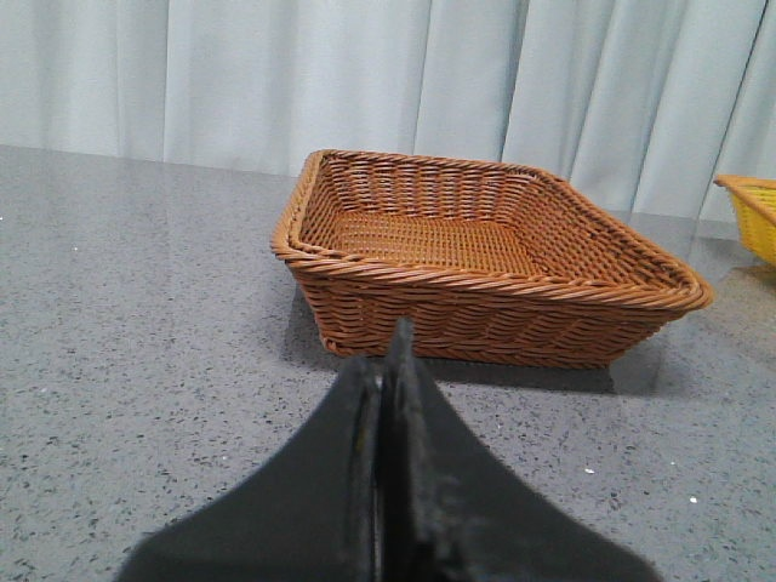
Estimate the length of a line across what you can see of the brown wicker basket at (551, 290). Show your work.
True span ≈ 23.4 cm
Edges: (272, 248), (693, 272)
Apparent span = √((693 - 272)² + (272 - 248)²) = 422 px
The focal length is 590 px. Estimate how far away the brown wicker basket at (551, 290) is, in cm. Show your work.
Depth = focal length · true span / apparent span = 590 · 23.4 / 422 = 32.7 cm
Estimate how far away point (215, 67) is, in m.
0.725
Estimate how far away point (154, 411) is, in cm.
27.5
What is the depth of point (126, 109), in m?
0.740
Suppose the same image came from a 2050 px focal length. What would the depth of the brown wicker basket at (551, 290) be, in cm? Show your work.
Depth = focal length · true span / apparent span = 2050 · 23.4 / 422 = 113.7 cm
